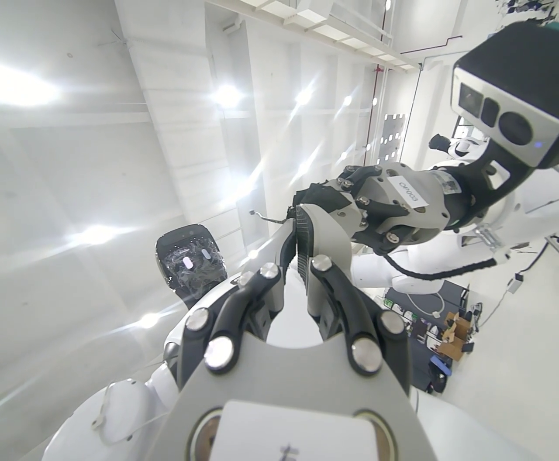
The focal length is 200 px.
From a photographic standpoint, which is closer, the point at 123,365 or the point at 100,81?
the point at 100,81

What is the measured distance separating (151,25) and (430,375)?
8167mm

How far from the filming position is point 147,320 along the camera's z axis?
4228mm

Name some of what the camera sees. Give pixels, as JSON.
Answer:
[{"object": "zip tie", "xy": [267, 219]}]

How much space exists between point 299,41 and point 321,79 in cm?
108.8

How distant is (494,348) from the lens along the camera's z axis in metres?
2.38

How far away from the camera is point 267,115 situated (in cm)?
498.9

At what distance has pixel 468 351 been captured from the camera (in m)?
3.01

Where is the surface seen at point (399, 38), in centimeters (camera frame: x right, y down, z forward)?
(318.3, -548.5, 602.5)

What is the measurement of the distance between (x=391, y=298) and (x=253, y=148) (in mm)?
4817

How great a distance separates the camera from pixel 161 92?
12.354 feet

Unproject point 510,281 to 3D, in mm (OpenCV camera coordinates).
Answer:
(2785, 856, 2531)

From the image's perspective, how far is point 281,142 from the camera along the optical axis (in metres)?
5.40

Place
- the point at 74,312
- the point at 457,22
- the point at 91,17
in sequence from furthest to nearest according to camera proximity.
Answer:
the point at 457,22 > the point at 74,312 > the point at 91,17

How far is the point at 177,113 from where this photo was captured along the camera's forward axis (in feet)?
13.09

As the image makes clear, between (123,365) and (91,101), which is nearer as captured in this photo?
(91,101)

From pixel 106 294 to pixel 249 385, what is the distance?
18.189ft

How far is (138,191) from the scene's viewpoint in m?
4.01
